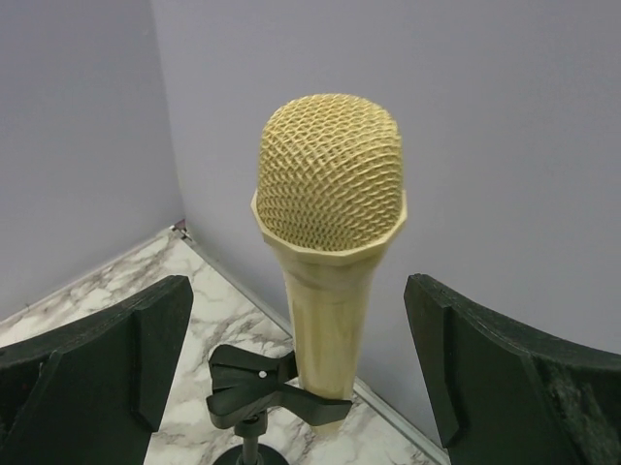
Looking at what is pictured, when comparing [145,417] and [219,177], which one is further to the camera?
[219,177]

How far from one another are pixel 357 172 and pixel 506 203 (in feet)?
0.81

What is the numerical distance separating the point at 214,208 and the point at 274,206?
1.791 feet

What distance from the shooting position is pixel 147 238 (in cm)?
67.7

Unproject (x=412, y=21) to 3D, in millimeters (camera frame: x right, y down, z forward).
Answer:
(74, -158, 281)

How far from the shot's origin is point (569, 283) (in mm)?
299

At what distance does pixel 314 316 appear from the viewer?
0.15 metres

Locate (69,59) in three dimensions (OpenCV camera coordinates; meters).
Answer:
(-0.279, -0.201, 0.431)

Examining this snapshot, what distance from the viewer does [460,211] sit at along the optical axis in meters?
0.33

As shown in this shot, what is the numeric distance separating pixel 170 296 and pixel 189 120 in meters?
0.48

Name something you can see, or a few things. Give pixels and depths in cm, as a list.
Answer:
- stand clip (267, 392): 20.3 cm
- yellow microphone (330, 185): 10.0 cm

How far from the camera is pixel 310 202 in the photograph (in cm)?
10.3

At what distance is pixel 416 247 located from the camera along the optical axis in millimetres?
386

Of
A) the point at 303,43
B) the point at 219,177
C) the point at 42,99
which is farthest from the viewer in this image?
the point at 219,177

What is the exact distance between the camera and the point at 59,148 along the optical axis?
18.82 inches

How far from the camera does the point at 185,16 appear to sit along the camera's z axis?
0.44 meters

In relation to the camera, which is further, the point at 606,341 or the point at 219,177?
the point at 219,177

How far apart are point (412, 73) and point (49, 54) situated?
39.2cm
